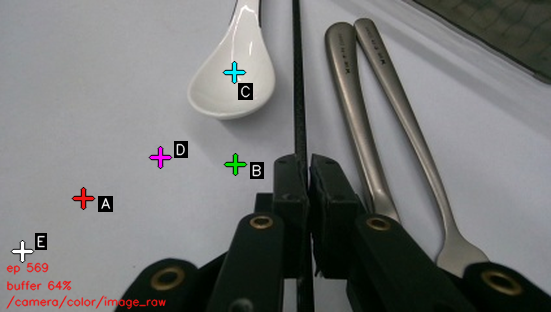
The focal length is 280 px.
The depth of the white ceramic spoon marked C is 14.8 centimetres.
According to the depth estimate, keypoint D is 14.1 centimetres from the camera.
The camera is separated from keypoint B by 13.7 centimetres.
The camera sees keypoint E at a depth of 12.6 centimetres.
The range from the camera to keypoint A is 13.5 centimetres.
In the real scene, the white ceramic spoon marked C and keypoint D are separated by 5.8 centimetres, point to point.
